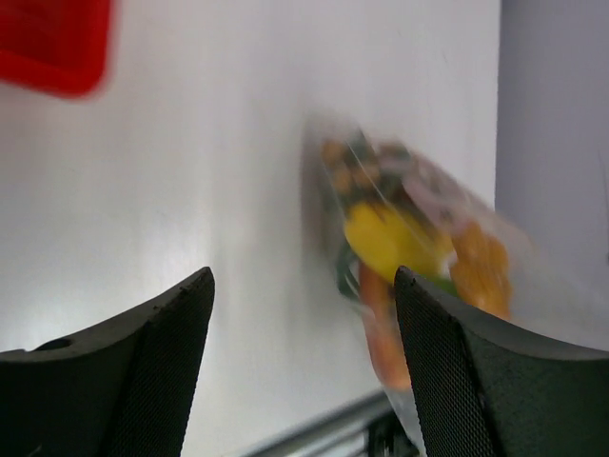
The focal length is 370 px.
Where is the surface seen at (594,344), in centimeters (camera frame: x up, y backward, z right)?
(-19.3, -63.2, 49.2)

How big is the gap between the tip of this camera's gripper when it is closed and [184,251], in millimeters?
199

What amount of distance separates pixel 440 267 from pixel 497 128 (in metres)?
0.57

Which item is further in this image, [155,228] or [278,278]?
[278,278]

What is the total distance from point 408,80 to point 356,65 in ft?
0.34

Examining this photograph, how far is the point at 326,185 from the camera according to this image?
418mm

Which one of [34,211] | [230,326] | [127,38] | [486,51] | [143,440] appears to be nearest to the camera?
[143,440]

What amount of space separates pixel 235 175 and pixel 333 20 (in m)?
0.22

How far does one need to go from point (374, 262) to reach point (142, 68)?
0.24m

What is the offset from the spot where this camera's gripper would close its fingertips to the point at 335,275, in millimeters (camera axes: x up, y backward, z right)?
(-33, -282, 34)

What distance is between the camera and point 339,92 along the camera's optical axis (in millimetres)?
423

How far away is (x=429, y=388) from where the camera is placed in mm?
109

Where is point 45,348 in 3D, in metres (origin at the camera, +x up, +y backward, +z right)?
(-0.024, -0.076, -0.054)

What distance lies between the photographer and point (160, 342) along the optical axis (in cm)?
9.7

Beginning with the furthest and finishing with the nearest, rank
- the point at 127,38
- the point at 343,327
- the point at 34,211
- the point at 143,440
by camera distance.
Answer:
the point at 343,327 → the point at 127,38 → the point at 34,211 → the point at 143,440

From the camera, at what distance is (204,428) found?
0.34 meters

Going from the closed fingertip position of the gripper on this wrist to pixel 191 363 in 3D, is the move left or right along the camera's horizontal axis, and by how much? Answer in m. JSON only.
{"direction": "left", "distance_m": 0.036}

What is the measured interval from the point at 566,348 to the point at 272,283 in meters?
0.32

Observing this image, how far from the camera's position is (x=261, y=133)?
36.1 cm

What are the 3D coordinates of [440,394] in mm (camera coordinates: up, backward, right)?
(-44, -100, 36)

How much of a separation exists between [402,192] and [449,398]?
241 millimetres

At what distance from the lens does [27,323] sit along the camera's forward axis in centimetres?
25.2

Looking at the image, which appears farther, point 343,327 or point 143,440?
point 343,327

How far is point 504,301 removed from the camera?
0.938ft

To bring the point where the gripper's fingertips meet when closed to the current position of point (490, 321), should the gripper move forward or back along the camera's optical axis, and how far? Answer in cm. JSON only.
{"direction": "back", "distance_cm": 5.7}

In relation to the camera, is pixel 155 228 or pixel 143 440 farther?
pixel 155 228

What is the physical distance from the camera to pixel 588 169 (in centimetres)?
62.4
